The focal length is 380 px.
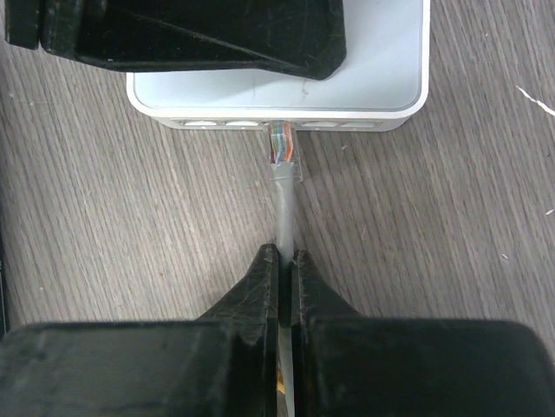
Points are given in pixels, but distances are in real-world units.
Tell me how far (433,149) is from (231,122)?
0.079 meters

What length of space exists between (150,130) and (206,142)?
24 millimetres

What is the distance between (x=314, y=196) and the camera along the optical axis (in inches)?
5.93

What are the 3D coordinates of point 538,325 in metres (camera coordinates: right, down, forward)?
(0.105, 0.047, 0.144)

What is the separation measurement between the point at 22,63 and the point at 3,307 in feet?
0.333

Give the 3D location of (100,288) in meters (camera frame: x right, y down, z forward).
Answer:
(-0.074, 0.034, 0.159)

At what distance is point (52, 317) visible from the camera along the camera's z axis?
0.161 meters

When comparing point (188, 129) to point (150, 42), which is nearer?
point (150, 42)

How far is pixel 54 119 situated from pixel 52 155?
0.049 feet

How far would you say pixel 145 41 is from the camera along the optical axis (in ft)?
0.284

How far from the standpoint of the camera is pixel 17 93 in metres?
0.160

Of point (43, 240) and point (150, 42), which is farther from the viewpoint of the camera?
point (43, 240)

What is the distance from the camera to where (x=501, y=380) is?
0.030m

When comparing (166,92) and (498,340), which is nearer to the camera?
(498,340)

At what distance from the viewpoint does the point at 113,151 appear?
157 millimetres

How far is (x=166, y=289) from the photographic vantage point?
15.7 cm

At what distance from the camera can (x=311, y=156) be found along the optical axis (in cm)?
15.0

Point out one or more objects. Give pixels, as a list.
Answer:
- clear plug (282,146)
- grey cable (283,204)
